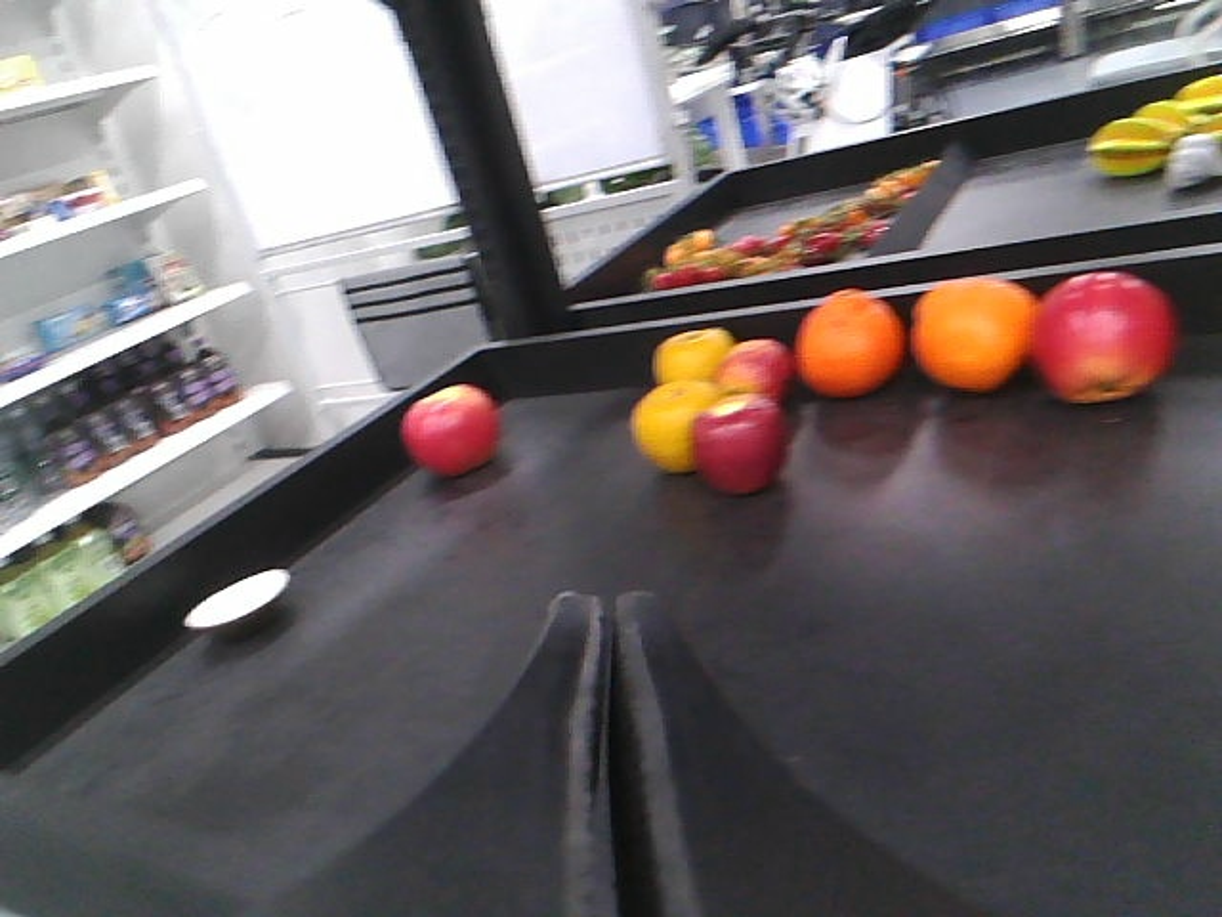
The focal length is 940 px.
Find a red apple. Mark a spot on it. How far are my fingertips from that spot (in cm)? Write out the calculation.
Where the fingertips would meet: at (605, 668), depth ≈ 12.0 cm
Red apple: at (1104, 335), depth ≈ 68.2 cm
Forward = object depth − fingertip depth = 68.2 − 12.0 = 56.2 cm
Right of the fingertips ≈ 35.9 cm
Down from the fingertips ≈ -10.1 cm
Distance = √(forward² + right² + down²) = √(56.2² + 35.9² + (-10.1)²) = 67.4 cm
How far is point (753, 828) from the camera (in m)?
0.070
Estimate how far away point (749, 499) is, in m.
0.751
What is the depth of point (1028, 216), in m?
1.199
